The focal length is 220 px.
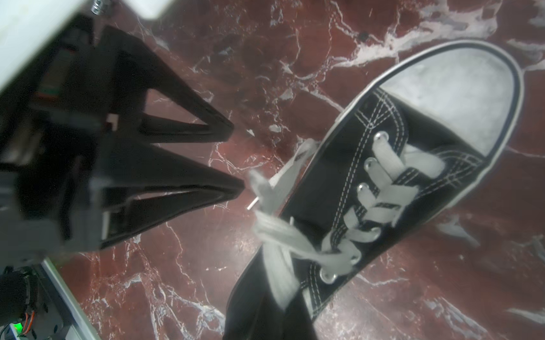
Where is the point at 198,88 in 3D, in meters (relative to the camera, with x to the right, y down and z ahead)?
(-0.085, -0.088, 0.250)

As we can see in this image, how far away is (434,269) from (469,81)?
0.383ft

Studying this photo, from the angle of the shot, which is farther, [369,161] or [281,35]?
[281,35]

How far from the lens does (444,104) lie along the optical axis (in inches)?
4.73

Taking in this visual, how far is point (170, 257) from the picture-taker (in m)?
0.247

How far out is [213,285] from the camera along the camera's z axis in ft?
0.731

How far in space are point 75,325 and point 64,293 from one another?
47mm

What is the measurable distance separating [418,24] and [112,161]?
21.9 cm

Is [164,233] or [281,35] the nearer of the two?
[281,35]

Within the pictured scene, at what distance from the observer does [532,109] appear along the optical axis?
0.440 ft

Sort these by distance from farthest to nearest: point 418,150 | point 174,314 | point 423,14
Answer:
point 174,314 → point 423,14 → point 418,150

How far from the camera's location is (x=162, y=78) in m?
0.128

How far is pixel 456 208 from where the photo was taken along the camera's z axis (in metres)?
0.147

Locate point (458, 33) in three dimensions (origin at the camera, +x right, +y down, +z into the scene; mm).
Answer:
(138, -95, 153)

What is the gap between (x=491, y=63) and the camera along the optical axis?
0.113 metres

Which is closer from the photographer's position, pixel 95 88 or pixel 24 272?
pixel 95 88

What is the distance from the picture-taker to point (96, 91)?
0.308 ft

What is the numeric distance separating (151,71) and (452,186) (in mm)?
183

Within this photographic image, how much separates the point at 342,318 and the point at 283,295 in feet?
0.408

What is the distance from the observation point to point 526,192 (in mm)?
133

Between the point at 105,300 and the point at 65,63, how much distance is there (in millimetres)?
299

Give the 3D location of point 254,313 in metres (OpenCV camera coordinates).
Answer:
(-0.013, 0.097, 0.161)

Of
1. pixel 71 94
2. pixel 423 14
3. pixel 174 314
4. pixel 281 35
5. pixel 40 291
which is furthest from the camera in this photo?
pixel 40 291
